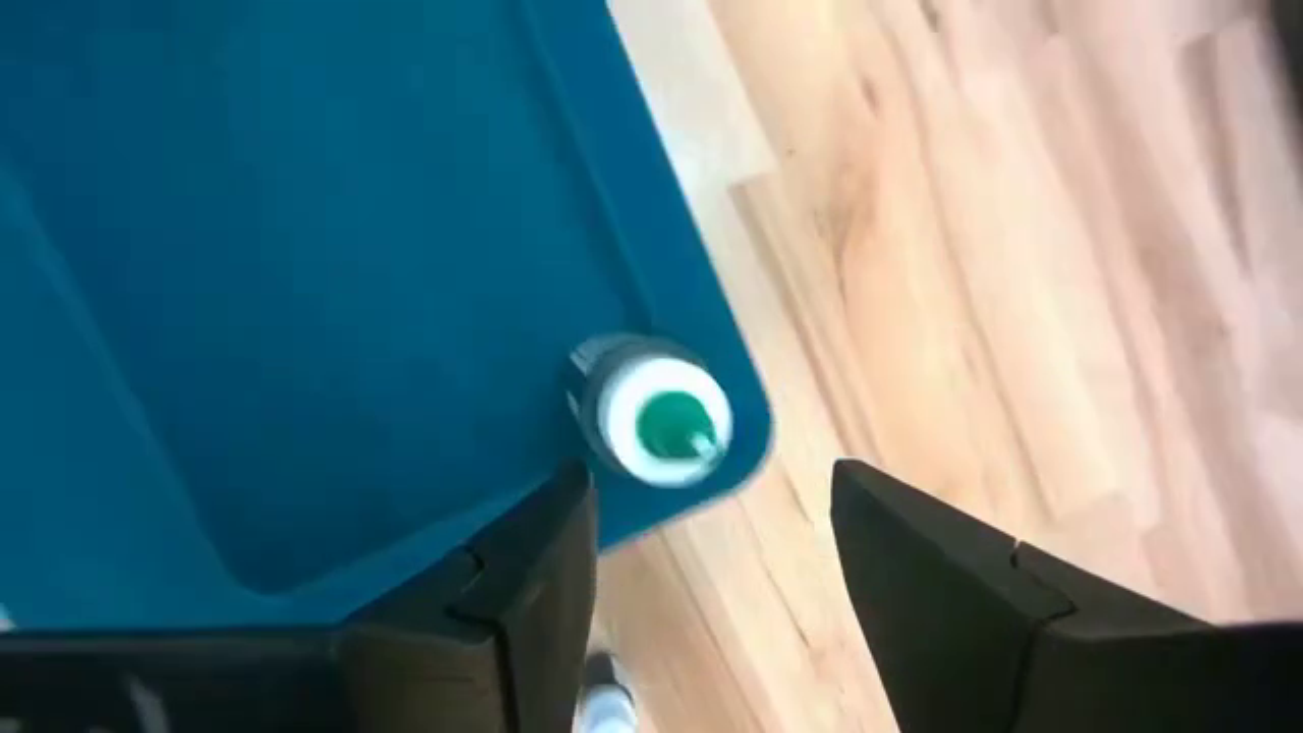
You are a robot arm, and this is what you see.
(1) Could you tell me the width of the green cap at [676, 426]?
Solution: 1.6 cm
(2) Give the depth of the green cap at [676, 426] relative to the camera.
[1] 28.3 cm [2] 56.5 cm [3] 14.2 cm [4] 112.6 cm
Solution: [3] 14.2 cm
